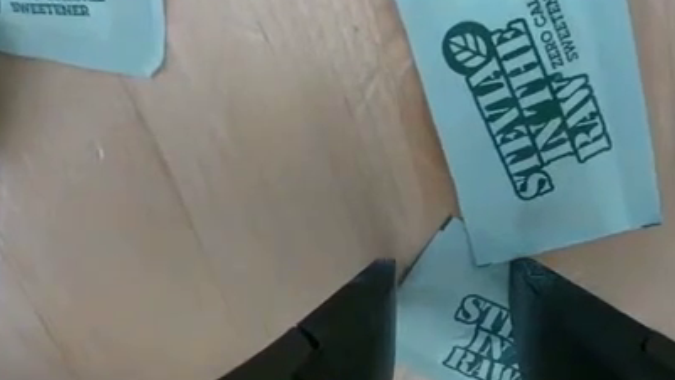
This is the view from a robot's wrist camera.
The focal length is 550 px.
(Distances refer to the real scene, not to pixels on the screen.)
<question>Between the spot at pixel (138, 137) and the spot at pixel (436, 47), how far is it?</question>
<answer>Around 58 millimeters, point to point.</answer>
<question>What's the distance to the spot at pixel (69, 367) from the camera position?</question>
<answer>About 134 millimeters from the camera.</answer>
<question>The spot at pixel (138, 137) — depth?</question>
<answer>I'd estimate 107 millimeters.</answer>
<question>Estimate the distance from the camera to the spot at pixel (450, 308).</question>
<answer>Its depth is about 109 millimeters.</answer>
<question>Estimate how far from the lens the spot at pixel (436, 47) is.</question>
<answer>90 millimeters from the camera.</answer>
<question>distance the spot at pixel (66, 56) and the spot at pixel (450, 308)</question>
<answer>Close to 87 millimeters.</answer>
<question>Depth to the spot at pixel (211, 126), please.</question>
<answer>The depth is 103 millimeters.</answer>
